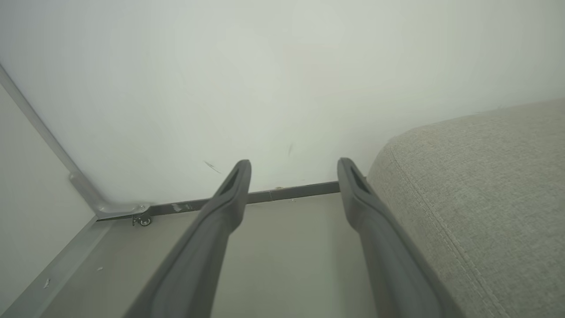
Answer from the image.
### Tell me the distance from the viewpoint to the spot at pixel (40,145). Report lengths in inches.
Around 26 in.

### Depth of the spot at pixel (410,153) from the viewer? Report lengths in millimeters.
It's about 296 mm away.

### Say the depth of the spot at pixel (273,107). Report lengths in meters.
Its depth is about 0.60 m.

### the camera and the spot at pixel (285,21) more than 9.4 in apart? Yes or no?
Yes

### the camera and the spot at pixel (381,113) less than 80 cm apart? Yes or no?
Yes

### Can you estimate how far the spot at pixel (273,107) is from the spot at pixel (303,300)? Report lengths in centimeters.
Somewhere around 49 cm.

